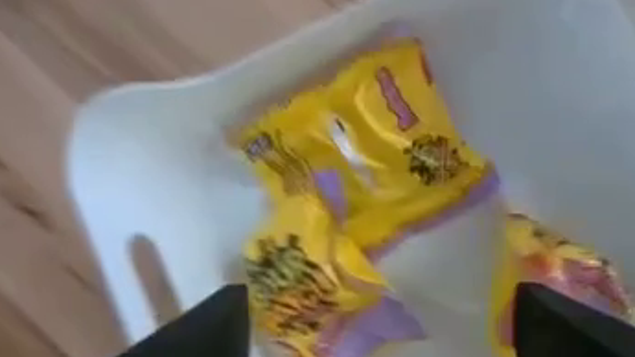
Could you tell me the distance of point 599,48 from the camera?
0.221 meters

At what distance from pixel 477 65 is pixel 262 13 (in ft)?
0.298

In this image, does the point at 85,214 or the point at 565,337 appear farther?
the point at 85,214

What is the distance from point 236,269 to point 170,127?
0.210ft

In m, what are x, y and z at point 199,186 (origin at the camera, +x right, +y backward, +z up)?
(-0.049, -0.252, -0.004)

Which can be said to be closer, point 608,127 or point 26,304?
point 608,127

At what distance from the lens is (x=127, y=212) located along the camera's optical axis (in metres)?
0.194

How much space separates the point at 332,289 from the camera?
213mm

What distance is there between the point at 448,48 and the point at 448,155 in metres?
0.045

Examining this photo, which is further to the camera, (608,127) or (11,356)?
(11,356)

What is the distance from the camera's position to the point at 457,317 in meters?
0.219

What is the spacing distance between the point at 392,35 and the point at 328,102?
3.8 cm

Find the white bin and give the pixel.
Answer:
(617, 41)

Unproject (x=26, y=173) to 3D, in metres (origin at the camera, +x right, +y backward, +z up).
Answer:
(-0.132, -0.275, 0.002)

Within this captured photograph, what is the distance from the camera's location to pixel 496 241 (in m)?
0.224

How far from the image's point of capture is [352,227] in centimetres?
22.3

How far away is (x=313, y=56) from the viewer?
0.211 meters

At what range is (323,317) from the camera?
0.217 meters
